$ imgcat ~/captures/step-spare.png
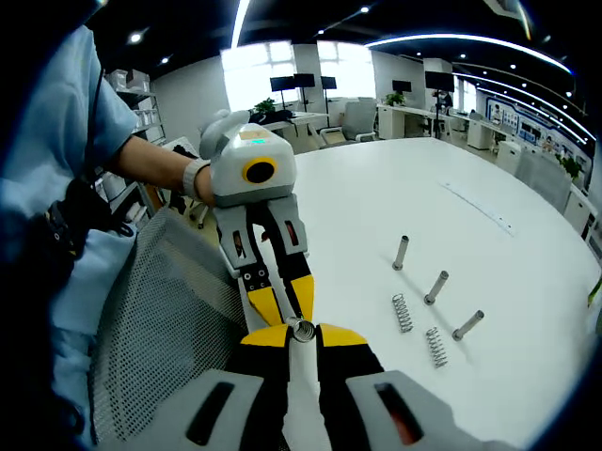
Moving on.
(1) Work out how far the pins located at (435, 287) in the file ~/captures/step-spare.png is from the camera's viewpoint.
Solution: About 20.5 centimetres
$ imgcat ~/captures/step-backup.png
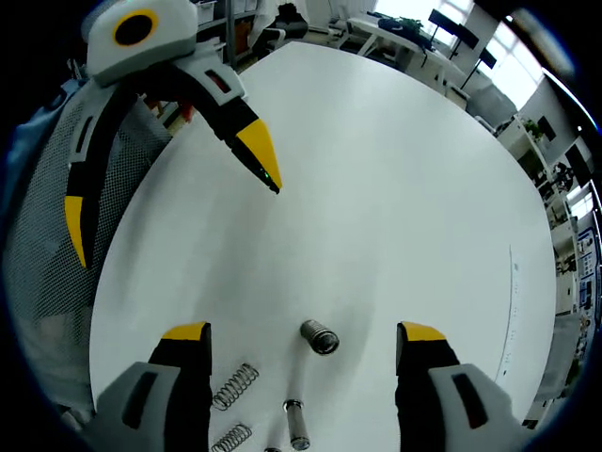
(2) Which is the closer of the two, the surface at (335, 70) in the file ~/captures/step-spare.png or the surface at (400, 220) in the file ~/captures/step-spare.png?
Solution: The surface at (400, 220) in the file ~/captures/step-spare.png
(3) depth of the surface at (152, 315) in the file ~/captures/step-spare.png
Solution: About 15.9 centimetres
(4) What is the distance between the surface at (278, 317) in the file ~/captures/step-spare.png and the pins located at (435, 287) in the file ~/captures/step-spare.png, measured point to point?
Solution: About 19.7 centimetres
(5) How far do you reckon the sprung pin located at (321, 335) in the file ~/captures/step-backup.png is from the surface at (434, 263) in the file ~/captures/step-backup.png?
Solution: About 16.0 centimetres
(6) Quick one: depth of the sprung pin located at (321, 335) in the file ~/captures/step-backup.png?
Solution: About 9.7 centimetres
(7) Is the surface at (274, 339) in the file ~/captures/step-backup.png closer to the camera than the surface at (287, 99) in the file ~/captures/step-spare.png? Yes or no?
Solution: Yes
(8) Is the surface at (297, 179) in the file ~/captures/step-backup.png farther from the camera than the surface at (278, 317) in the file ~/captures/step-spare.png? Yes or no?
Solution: Yes
